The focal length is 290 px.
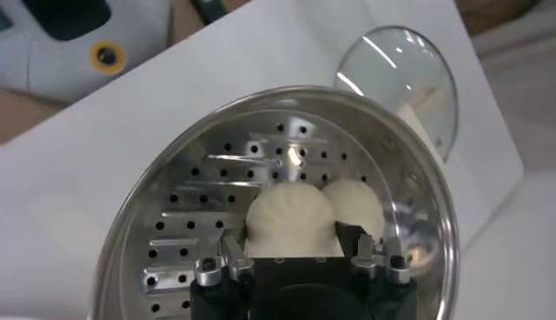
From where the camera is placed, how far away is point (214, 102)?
399 millimetres

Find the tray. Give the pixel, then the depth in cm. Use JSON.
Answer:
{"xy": [217, 175], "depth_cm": 25.2}

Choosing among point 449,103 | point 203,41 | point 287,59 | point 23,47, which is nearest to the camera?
point 203,41

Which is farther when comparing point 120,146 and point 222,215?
point 120,146

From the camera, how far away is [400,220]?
31.4cm

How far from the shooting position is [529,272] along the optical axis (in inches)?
19.11

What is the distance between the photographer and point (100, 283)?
0.163m

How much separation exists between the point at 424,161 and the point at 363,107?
8.0cm

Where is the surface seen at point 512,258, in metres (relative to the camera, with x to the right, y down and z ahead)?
(0.421, 0.173, 0.518)

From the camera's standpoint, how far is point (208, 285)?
146 mm

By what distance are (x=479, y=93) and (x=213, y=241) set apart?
618 mm

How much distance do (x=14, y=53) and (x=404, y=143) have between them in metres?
0.990

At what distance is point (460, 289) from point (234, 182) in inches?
19.70

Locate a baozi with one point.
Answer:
(291, 222)

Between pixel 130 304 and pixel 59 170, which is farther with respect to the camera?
pixel 59 170

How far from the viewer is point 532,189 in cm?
62.8

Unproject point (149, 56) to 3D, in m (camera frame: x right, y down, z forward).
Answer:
(-0.400, -0.326, 0.873)

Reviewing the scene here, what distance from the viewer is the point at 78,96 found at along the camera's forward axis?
0.831 m

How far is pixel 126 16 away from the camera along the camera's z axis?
829 millimetres
